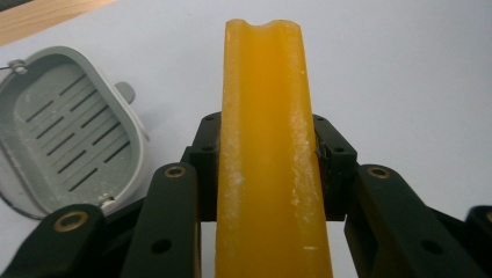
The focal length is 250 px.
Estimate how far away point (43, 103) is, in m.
0.189
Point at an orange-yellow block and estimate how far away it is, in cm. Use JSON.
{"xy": [272, 240], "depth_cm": 7.0}
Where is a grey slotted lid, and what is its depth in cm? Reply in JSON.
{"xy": [72, 144], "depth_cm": 18.2}
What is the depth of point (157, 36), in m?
0.255
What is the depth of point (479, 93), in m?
0.278
